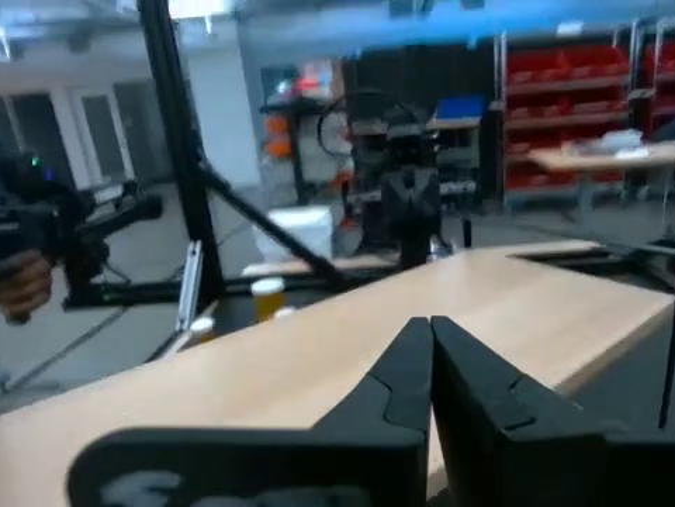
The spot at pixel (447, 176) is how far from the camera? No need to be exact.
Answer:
The depth is 0.6 metres.
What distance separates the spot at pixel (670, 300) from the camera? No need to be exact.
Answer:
It's about 0.3 metres away.
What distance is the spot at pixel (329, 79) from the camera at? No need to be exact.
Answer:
Looks like 2.7 metres.
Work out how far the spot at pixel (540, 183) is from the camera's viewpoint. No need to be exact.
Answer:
The spot at pixel (540, 183) sits about 3.9 metres away.
